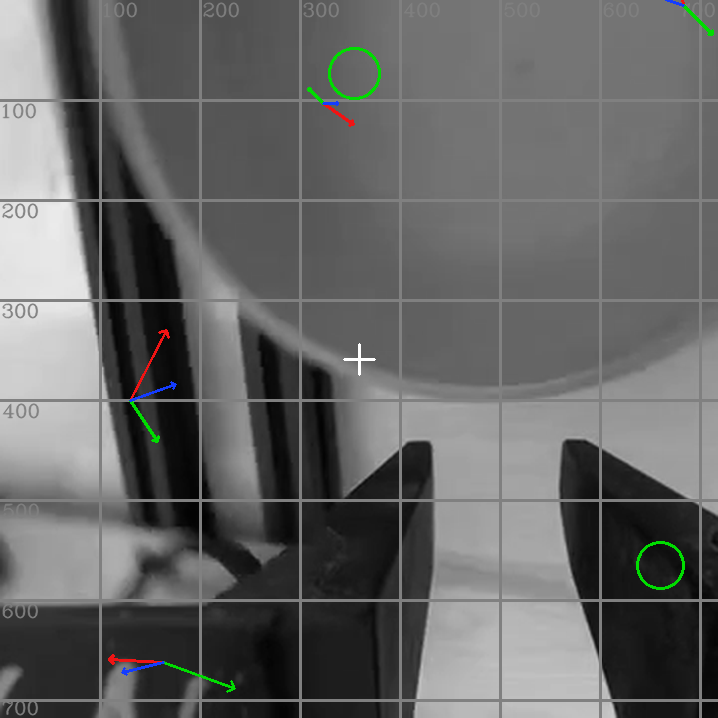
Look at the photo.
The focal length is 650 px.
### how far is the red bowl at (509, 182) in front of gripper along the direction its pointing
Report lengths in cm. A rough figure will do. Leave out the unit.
9

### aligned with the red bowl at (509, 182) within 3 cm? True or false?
false

